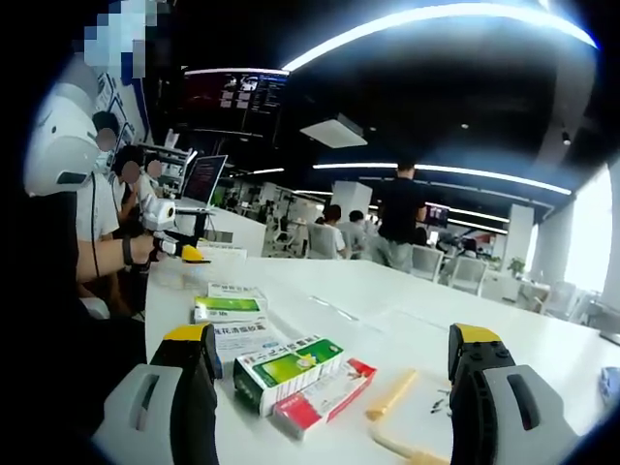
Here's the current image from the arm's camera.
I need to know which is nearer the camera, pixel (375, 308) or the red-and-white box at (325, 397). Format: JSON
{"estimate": "red-and-white box at (325, 397)"}
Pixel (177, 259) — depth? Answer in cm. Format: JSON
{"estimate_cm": 49.7}
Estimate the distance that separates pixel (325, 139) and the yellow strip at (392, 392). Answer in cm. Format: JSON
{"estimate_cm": 412.0}
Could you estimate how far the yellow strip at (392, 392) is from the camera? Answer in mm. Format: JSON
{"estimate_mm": 191}
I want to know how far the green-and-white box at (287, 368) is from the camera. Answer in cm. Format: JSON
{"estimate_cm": 16.8}
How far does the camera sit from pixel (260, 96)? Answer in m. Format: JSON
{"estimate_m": 0.720}
